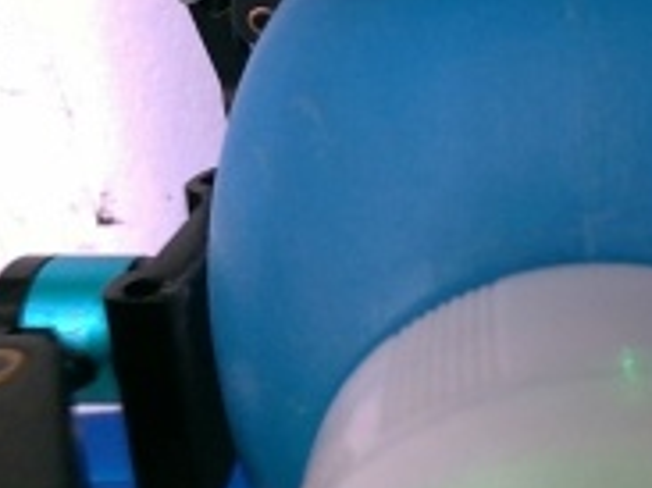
Comparing the spot at (479, 105) with the spot at (172, 26), the object at greater depth is the spot at (172, 26).
The spot at (201, 62) has a depth from the camera of 10.5 inches.
The distance from the camera to the spot at (333, 44) is 3.3 inches.
